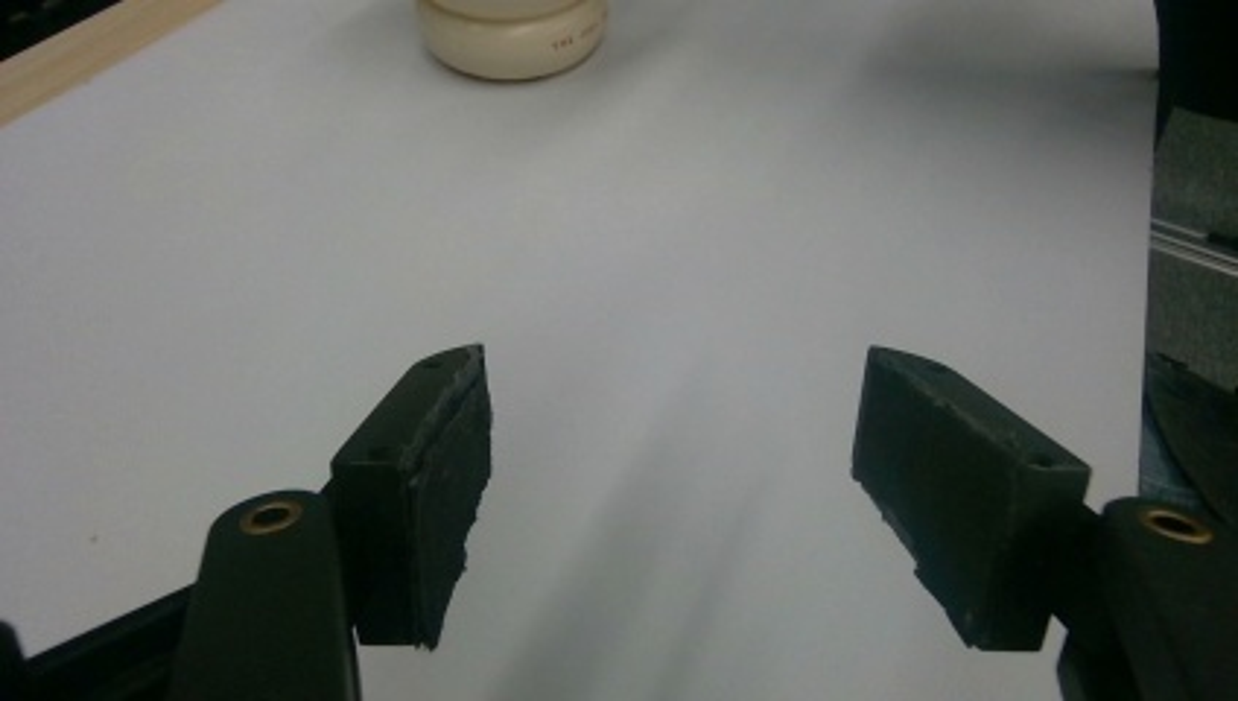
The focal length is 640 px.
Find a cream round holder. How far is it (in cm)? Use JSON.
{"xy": [500, 48], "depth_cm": 30.6}
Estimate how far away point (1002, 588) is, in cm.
7.2
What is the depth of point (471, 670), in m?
0.173
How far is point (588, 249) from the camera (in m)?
0.262
